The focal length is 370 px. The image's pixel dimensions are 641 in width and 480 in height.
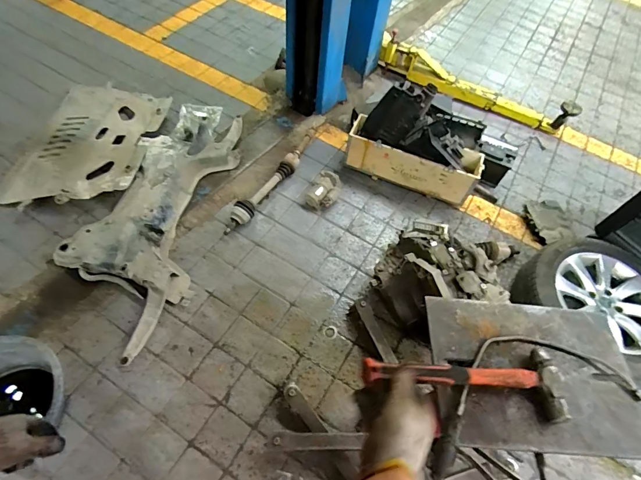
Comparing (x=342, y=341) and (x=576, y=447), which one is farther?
(x=342, y=341)

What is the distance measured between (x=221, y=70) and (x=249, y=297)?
5.577 ft

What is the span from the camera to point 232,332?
4.891 feet

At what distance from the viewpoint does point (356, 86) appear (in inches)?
92.67

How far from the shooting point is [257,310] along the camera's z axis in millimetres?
1557

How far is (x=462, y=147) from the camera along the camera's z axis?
179.4 cm

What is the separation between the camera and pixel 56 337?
4.697ft

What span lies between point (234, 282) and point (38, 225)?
3.097ft

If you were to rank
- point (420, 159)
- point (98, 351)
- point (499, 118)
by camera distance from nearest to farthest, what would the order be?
point (98, 351)
point (420, 159)
point (499, 118)

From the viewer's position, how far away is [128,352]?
1.396 meters

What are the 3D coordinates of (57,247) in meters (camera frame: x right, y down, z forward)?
(-1.118, 0.031, 1.569)

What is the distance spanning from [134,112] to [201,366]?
145.1 centimetres

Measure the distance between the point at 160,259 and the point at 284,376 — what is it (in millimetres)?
719

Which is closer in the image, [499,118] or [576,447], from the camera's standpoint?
[576,447]

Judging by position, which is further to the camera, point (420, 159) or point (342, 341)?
point (420, 159)

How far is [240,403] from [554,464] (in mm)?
1156

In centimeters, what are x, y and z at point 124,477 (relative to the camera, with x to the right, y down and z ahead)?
(-64.5, 78.3, 121.5)

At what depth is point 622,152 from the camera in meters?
2.274

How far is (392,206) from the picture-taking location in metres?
1.925

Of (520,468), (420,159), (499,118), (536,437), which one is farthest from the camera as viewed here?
(499,118)

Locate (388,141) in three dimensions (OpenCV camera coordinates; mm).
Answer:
(351, -511, 1916)

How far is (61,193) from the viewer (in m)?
1.702

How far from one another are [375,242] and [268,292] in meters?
0.564
